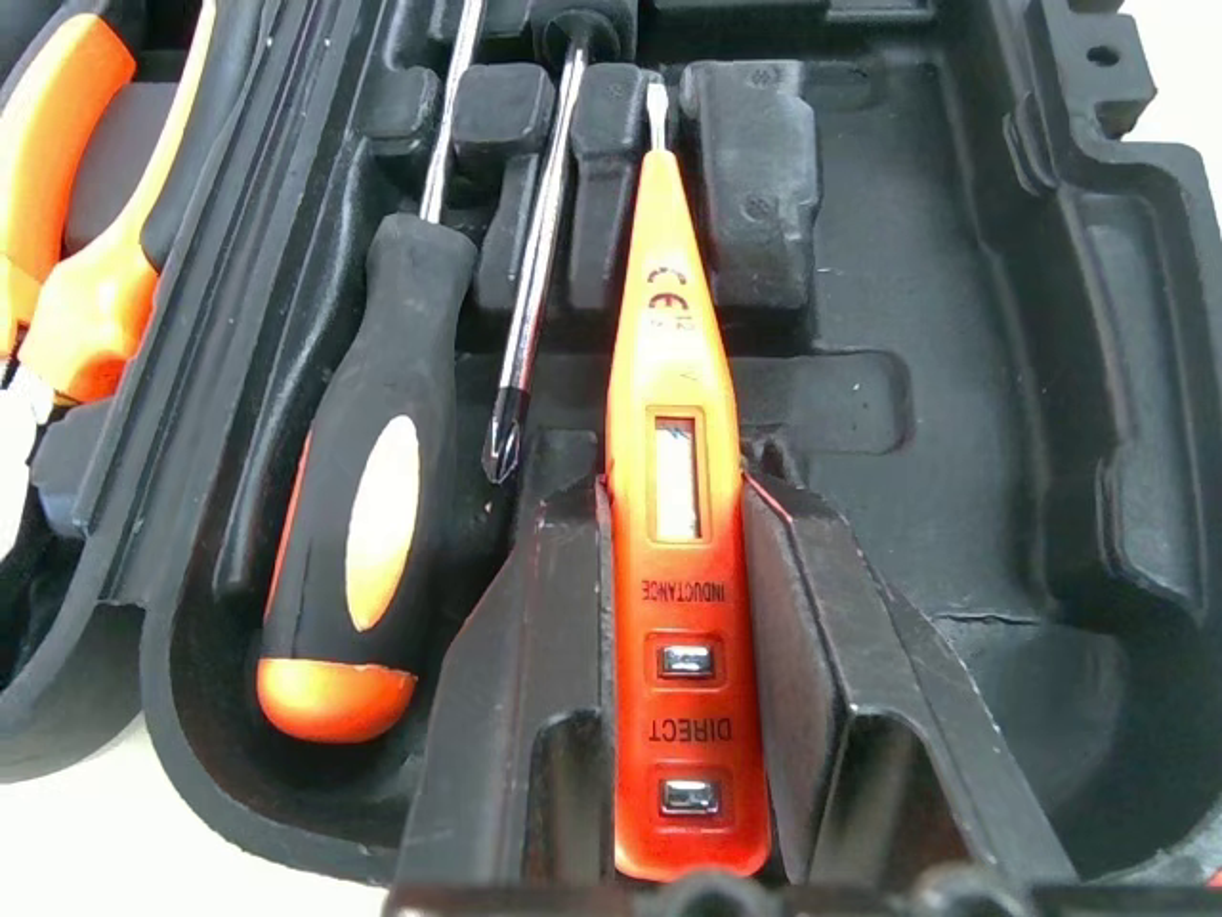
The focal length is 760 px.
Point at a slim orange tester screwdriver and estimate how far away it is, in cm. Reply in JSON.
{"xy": [690, 753], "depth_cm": 8.1}
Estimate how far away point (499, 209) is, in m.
0.120
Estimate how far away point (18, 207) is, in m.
0.125
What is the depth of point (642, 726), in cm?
8.1
